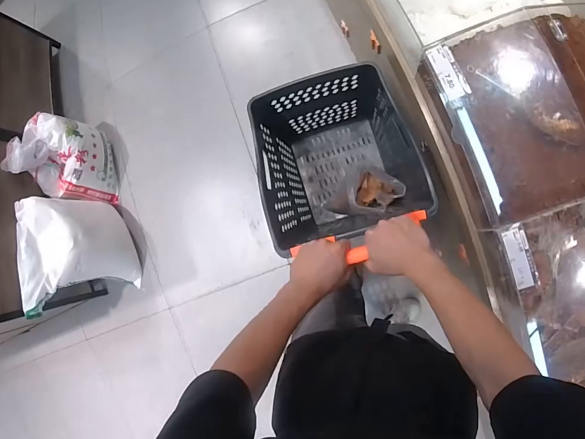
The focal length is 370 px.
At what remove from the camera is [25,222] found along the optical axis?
3.833 feet

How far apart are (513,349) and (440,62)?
471 millimetres

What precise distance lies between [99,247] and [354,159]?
1.049m

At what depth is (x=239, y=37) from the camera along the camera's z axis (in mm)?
1576

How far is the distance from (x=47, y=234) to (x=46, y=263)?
0.356ft

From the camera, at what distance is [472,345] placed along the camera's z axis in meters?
0.374

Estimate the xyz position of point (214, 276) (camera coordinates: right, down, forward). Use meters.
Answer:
(-0.328, 0.230, 1.494)

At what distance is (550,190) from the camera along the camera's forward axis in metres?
0.481

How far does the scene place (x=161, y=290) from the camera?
5.080ft

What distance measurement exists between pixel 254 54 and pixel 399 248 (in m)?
1.345

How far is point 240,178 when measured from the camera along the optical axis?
150.7cm

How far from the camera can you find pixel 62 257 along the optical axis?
1171mm

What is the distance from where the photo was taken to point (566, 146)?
1.485ft

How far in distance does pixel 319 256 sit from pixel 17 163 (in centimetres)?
137.5

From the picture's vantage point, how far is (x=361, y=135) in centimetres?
132.9

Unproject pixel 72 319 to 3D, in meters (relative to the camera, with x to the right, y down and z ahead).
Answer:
(-1.154, 0.478, 1.606)

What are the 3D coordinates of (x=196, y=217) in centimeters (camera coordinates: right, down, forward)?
(-41.1, -1.5, 154.8)
